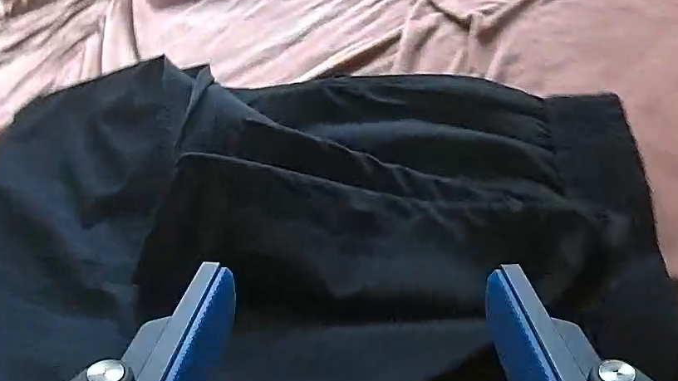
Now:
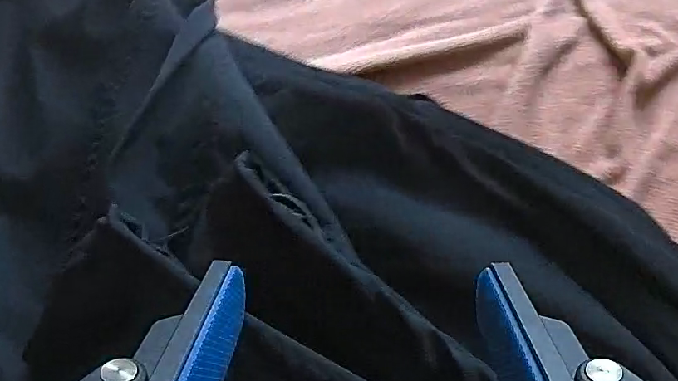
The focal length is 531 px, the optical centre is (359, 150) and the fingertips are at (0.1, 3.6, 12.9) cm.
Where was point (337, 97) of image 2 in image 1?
[296, 91]
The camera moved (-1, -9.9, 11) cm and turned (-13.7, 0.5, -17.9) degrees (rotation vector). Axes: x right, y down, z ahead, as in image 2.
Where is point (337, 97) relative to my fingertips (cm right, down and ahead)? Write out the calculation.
In image 1: (296, 91)
Lens distortion: small
Without the rotation = (296, 91) rotated by (13.7, -0.5, 17.9) degrees = (330, -61)
Parallax in y = -61 - 97 = -158 px
Pixels from centre = -61 - 150 = -211 px
Depth = (focal length · move down - pixels from centre · move ahead) / parallax = (531 · (-9.9) - (-211) · 11) / (-158) = (-5256.9 - (-2321)) / (-158) = -2935.9 / (-158) = 18.6 cm
Right of the camera = (x - centre x) · depth / focal length = (337 - 359) · 18.6 / 531 = -0.8 cm
Down from the camera = (y - centre y) · depth / focal length = (97 - 150) · 18.6 / 531 = -1.9 cm
From the fingertips = (right, down, depth) - fingertips = (-0.8, -1.9, 18.6) - (0.1, 3.6, 12.9) = (-0.9, -5.5, 5.7) cm
Is that point where the fingertips would close? no
